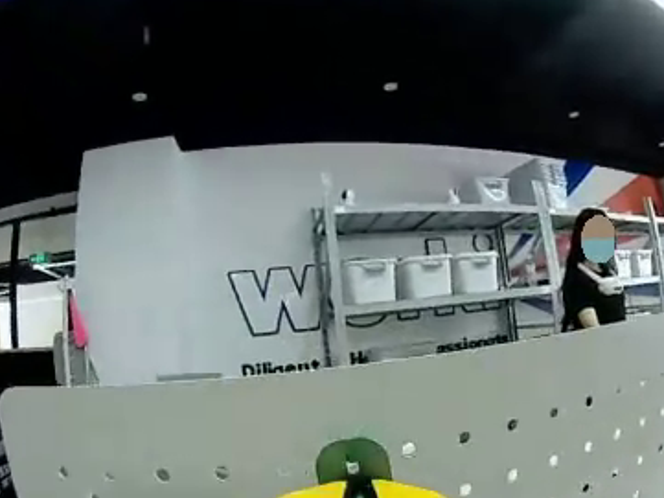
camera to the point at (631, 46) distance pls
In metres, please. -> That's 1.92m.
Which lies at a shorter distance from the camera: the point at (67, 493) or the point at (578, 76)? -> Going with the point at (67, 493).
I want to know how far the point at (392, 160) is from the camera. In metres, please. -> 3.02m or so.
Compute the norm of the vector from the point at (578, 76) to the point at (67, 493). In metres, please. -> About 3.27m apart.
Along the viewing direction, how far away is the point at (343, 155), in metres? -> Somewhere near 2.96m.
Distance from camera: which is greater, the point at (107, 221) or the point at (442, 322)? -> My answer is the point at (442, 322).
